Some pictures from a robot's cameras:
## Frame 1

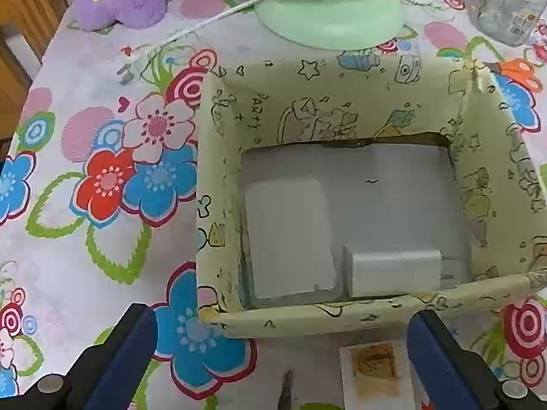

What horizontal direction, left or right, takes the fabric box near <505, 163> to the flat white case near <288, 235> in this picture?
left
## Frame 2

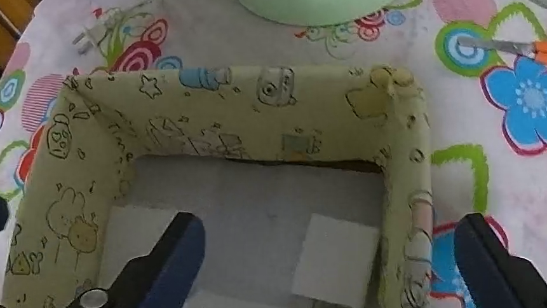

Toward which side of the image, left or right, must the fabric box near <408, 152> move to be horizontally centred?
left
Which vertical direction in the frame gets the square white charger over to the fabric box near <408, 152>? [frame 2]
up
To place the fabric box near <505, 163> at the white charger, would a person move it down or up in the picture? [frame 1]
down
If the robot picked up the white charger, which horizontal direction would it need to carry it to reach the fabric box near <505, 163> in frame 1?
right
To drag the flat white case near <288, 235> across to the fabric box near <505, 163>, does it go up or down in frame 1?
up
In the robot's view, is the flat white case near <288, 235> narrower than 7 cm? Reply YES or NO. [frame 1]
YES
